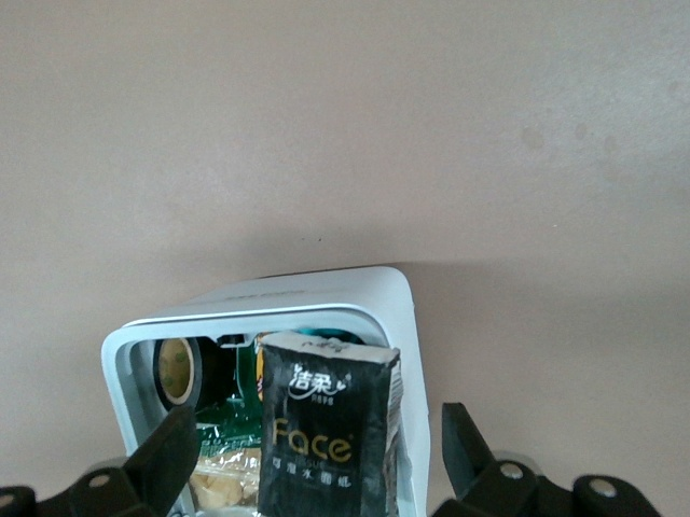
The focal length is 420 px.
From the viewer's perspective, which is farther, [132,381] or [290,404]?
[132,381]

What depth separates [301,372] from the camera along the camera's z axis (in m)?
0.160

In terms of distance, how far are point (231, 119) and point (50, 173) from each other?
174 millimetres

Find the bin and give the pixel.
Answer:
(403, 322)

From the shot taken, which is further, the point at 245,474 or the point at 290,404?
the point at 245,474

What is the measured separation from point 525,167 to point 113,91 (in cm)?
30.1

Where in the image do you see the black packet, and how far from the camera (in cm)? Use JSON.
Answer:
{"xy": [328, 431], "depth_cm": 15.9}

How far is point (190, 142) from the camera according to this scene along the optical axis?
306 millimetres

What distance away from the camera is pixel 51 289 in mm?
365

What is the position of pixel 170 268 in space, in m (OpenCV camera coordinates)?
(-0.140, 0.007, 0.330)

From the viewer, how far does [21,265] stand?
0.369 metres

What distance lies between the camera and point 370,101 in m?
0.269

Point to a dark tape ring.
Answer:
[179, 371]

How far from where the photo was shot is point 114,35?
0.305 m

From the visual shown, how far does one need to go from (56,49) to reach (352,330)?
331 mm

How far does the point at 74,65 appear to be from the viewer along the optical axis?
0.318 metres

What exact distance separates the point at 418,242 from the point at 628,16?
17.0 centimetres

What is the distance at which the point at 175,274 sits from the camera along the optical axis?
0.331 m

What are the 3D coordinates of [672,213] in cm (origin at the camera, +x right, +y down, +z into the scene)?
(18.9, -2.7, 24.0)

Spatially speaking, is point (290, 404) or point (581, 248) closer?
point (290, 404)
